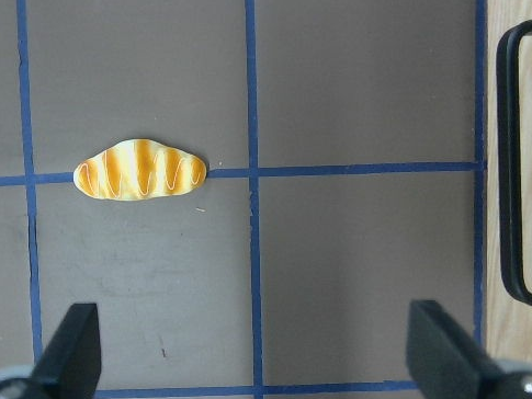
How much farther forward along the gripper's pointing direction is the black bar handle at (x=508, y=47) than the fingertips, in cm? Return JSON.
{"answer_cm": 15.5}
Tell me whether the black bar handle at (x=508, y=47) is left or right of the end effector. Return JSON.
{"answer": "right"}
